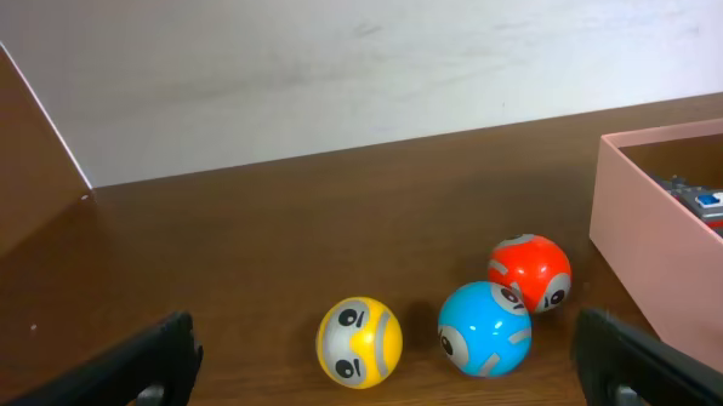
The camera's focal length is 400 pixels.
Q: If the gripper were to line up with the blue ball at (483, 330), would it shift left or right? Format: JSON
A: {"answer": "right"}
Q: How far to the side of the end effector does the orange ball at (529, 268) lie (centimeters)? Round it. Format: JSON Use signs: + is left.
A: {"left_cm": -10}
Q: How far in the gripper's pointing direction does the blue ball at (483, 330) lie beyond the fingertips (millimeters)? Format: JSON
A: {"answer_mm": 102}
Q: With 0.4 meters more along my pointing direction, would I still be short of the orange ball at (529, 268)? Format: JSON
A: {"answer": false}
